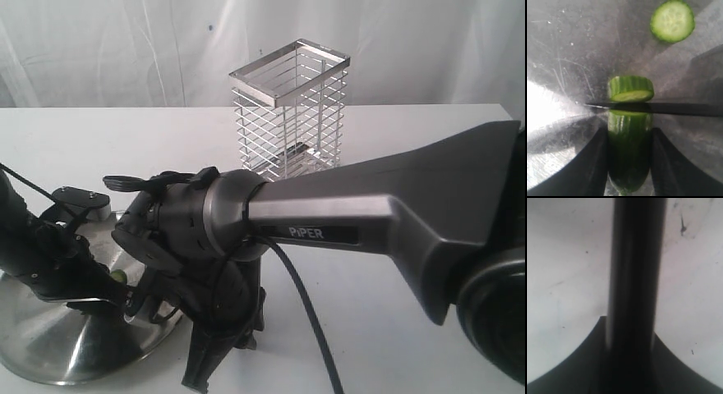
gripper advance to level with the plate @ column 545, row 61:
1.1 centimetres
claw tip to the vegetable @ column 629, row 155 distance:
1.9 centimetres
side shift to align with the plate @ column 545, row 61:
left: 4.7 centimetres
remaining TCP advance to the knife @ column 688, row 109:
1.4 centimetres
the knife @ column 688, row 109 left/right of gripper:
right
